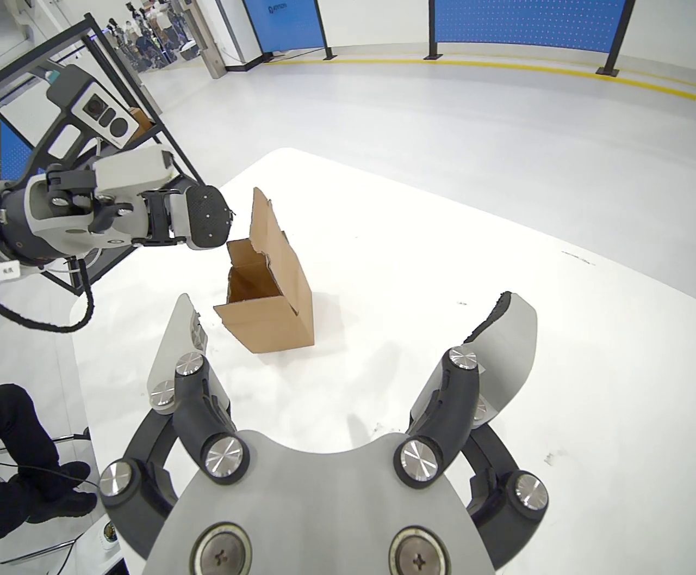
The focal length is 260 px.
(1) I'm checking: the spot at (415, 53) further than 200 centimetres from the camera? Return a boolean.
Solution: True
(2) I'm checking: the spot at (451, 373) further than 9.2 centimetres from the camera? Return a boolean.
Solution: False
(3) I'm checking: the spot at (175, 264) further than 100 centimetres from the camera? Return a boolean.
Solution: False
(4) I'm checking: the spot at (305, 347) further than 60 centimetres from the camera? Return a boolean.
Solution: False
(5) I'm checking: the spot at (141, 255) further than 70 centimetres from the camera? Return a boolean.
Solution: False
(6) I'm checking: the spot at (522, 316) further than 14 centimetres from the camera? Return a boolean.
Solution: False
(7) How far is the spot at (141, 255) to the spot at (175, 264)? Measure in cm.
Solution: 11.7 centimetres
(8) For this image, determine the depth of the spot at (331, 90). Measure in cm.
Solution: 247.8 centimetres
